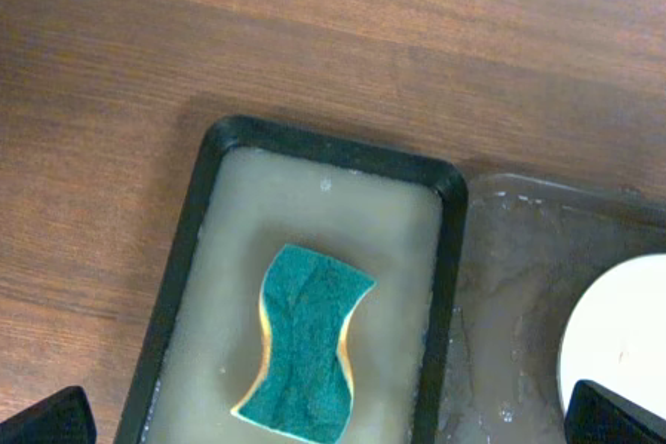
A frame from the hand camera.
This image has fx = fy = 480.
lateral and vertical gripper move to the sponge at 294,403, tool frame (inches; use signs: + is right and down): (-1, 6)
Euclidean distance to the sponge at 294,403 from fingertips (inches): 8
